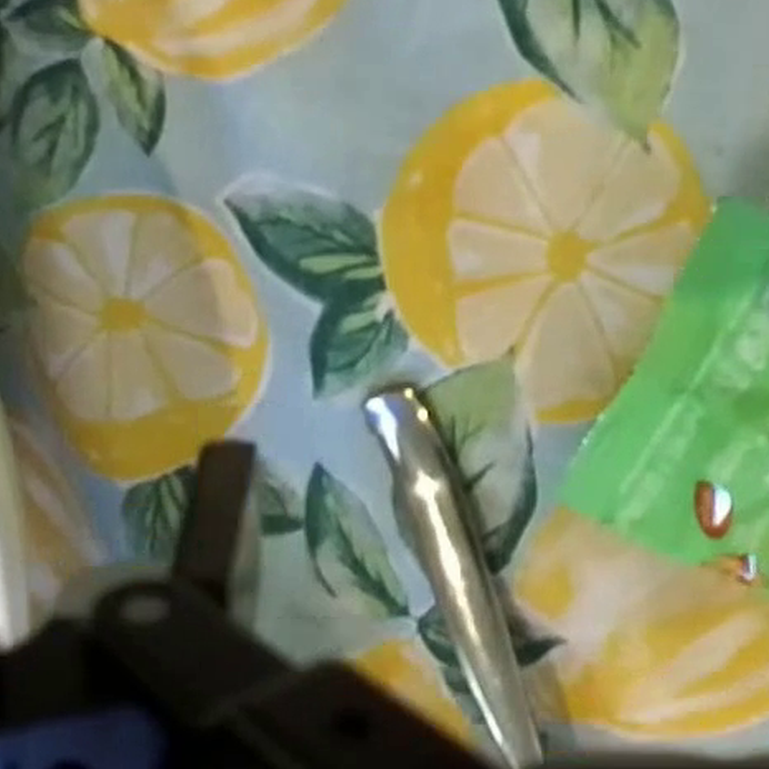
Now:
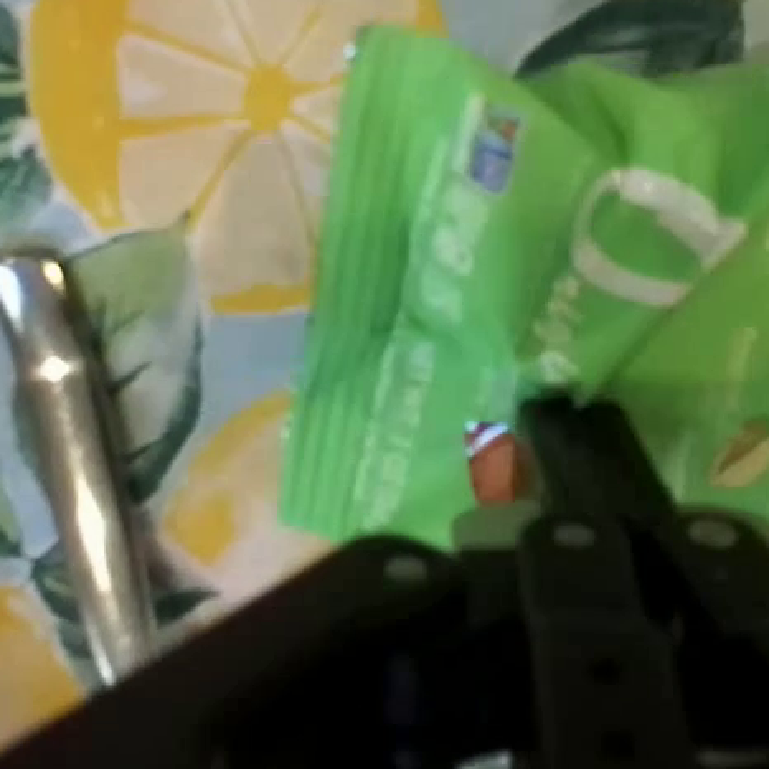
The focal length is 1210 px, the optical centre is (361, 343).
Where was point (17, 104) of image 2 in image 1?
[377, 282]
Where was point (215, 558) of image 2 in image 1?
[559, 614]
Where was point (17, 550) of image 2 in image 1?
[405, 611]
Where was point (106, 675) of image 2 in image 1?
[483, 707]
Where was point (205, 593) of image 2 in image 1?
[555, 641]
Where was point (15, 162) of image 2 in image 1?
[379, 324]
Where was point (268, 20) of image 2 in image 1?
[561, 199]
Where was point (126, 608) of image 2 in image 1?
[493, 654]
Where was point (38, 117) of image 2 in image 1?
[393, 289]
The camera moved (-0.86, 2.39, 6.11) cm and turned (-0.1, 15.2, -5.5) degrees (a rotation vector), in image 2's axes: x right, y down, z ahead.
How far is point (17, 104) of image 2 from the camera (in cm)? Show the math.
In image 1: (377, 282)
Lens distortion: small
With the camera's turn undone = (377, 282) rotated by (0.1, -15.2, 5.5) degrees = (56, 264)
Disparity in y = 264 - 104 = 160 px
Pixels from centre = 264 - 343 = -79 px
Depth = (focal length · move down - pixels from centre · move ahead) / disparity = (1210 · 2.39 - (-79) · 6.11) / 160 = (2891.9 - (-482.69)) / 160 = 3374.59 / 160 = 21.1 cm
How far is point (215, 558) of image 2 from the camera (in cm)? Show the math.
In image 1: (559, 614)
Lens distortion: small
With the camera's turn undone = (559, 614) rotated by (0.1, -15.2, 5.5) degrees = (210, 613)
Disparity in y = 613 - 558 = 55 px
Pixels from centre = 613 - 343 = 270 px
Depth = (focal length · move down - pixels from centre · move ahead) / disparity = (1210 · 2.39 - 270 · 6.11) / 55 = (2891.9 - 1649.7) / 55 = 1242.2 / 55 = 22.6 cm
